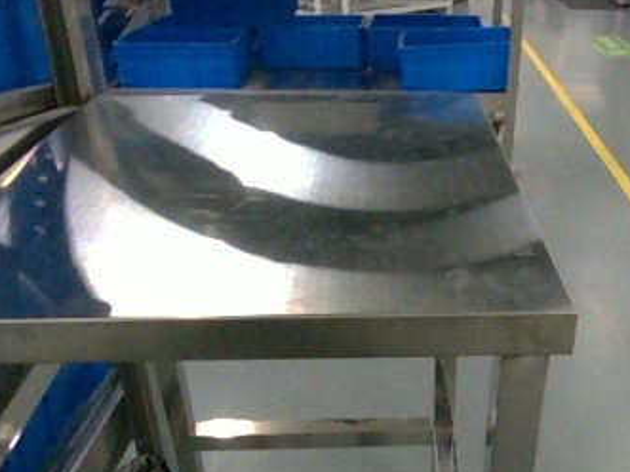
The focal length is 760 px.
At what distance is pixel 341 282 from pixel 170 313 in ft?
0.426

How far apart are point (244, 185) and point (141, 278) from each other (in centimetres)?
21.0

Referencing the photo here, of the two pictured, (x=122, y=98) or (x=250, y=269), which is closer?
(x=250, y=269)

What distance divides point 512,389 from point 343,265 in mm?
168

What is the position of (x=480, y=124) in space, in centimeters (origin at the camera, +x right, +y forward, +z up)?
(20.9, 97.0, 14.0)

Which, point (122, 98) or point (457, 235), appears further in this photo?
point (122, 98)

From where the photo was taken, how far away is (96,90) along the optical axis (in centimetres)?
113.7

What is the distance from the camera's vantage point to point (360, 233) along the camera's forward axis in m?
0.684

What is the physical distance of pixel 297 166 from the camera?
854 millimetres

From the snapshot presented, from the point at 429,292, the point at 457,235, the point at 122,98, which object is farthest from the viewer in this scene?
the point at 122,98

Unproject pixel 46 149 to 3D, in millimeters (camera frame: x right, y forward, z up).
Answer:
(-299, 915, 94)

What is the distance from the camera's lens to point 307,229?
0.698 metres

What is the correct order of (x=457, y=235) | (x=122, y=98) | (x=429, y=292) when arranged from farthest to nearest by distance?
1. (x=122, y=98)
2. (x=457, y=235)
3. (x=429, y=292)

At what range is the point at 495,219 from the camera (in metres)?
0.697

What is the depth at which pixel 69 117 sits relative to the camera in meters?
1.029

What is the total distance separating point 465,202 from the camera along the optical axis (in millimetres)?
742

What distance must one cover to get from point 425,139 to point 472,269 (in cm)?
35.0

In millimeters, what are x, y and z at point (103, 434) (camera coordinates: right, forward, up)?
(-341, 1262, -325)

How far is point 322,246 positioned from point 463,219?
137 mm

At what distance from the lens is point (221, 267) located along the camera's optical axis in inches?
24.99

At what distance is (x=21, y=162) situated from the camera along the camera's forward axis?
2.865ft

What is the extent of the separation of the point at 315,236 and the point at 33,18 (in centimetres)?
65.6
